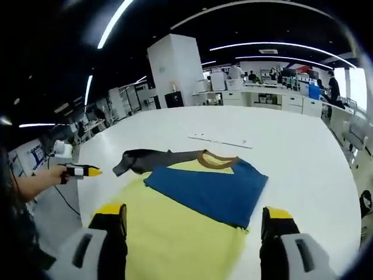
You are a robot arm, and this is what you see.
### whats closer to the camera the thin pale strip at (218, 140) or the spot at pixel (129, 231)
the spot at pixel (129, 231)

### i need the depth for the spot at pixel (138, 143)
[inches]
25.6 in

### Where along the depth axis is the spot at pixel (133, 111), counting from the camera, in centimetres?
547.4 cm

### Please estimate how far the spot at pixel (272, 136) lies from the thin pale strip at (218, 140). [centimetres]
23.8 cm

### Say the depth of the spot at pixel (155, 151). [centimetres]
50.8 cm

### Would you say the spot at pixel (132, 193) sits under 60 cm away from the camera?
yep

